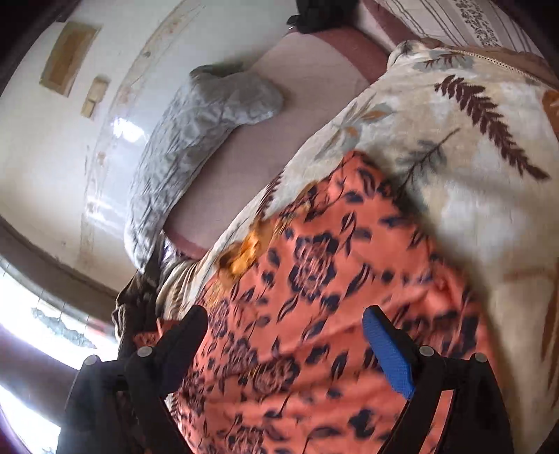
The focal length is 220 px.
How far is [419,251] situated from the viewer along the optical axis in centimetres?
13.5

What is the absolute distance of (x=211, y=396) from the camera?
0.253 metres

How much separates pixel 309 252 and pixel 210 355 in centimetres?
23.2

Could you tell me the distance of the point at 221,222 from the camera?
552mm

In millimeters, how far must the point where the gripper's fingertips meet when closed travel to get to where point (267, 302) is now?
126

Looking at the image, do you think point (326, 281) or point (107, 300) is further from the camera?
point (107, 300)

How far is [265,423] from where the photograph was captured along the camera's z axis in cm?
15.1

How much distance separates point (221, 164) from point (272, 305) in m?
0.350

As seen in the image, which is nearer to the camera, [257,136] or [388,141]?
[388,141]

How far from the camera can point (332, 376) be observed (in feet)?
0.500

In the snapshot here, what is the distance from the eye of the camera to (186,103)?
350 mm

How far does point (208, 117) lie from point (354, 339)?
0.424m

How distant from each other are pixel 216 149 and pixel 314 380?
0.444 m

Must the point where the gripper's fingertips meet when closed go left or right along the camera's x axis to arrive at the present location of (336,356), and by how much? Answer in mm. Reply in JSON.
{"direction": "right", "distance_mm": 43}

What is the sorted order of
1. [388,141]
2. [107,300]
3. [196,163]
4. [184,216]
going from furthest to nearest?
[107,300]
[184,216]
[196,163]
[388,141]

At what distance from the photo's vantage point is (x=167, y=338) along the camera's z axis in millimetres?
76

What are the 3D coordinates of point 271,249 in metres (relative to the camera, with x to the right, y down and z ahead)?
(-0.015, 0.004, 0.280)

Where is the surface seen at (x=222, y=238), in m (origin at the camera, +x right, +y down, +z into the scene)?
(-0.147, -0.019, 0.506)

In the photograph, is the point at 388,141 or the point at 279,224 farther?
the point at 279,224

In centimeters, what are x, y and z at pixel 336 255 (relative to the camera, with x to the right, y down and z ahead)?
(5.0, 0.9, 19.9)

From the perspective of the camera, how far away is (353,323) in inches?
6.46

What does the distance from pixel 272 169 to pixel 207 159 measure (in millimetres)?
148

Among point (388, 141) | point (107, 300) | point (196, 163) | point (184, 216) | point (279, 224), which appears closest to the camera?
point (388, 141)

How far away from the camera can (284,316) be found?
221 millimetres

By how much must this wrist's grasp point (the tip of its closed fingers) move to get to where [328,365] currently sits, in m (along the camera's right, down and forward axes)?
(0.038, 0.065, 0.031)

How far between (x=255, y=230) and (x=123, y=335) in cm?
64.3

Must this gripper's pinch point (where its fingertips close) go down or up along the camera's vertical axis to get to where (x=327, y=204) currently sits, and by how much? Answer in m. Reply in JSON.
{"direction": "up", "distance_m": 0.086}
